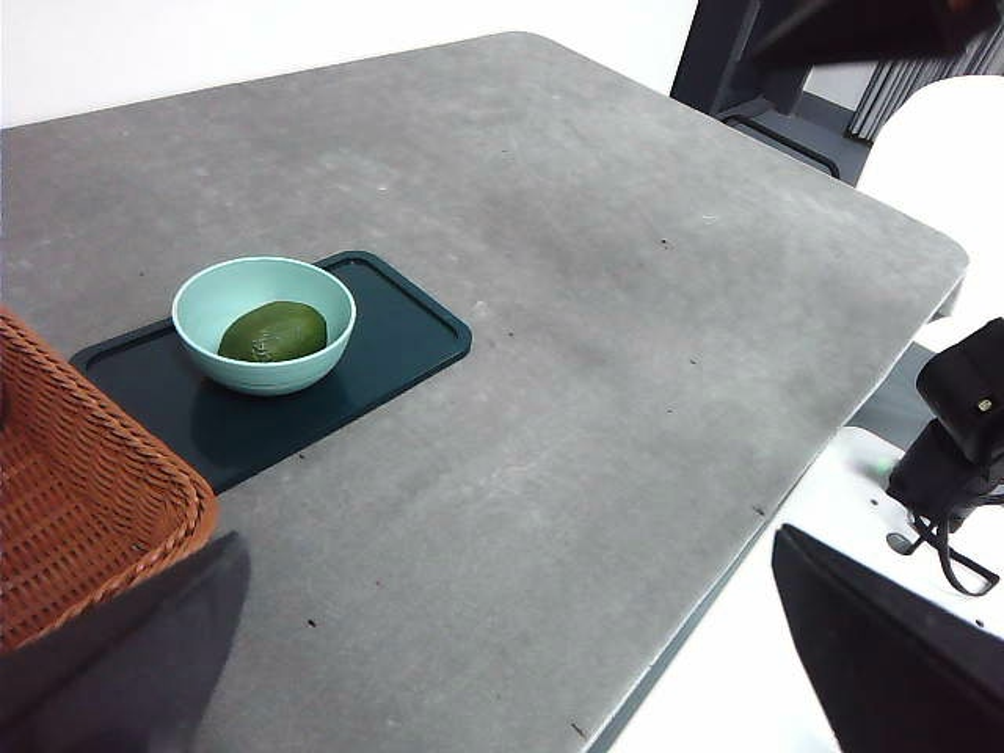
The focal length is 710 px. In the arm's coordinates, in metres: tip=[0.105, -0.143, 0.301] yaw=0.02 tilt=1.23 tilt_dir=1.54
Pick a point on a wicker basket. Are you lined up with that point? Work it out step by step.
Wicker basket: pixel (102, 505)
Where the gripper would land if it went straight down: below the image
Offset right in the image ≈ -0.208 m
Offset up in the image ≈ 0.199 m
Image right, in the arm's axes = (cos(yaw), sin(yaw)) = (cos(0.02), sin(0.02)) = (1.000, 0.020)
Image up, in the arm's axes = (-sin(yaw), cos(yaw)) = (-0.020, 1.000)
Move = offset right · image right + offset up · image up = -0.208 · (1.000, 0.020) + 0.199 · (-0.020, 1.000) = (-0.212, 0.195) m
Target = tip + move = (0.105, -0.143) + (-0.212, 0.195) = (-0.107, 0.052) m
Distance to move = √((-0.212)² + 0.195²) = 0.288 m
Lined up (within 0.02 m)? 0.288 ≥ 0.02, so no
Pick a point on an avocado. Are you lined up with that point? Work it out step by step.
Avocado: pixel (284, 330)
Where the gripper would land if it went straight down: below the image
Offset right in the image ≈ -0.136 m
Offset up in the image ≈ 0.345 m
Image right, in the arm's axes = (cos(yaw), sin(yaw)) = (cos(0.02), sin(0.02)) = (1.000, 0.020)
Image up, in the arm's axes = (-sin(yaw), cos(yaw)) = (-0.020, 1.000)
Move = offset right · image right + offset up · image up = -0.136 · (1.000, 0.020) + 0.345 · (-0.020, 1.000) = (-0.143, 0.342) m
Target = tip + move = (0.105, -0.143) + (-0.143, 0.342) = (-0.038, 0.199) m
Distance to move = √((-0.143)² + 0.342²) = 0.371 m
Lined up (within 0.02 m)? 0.371 ≥ 0.02, so no
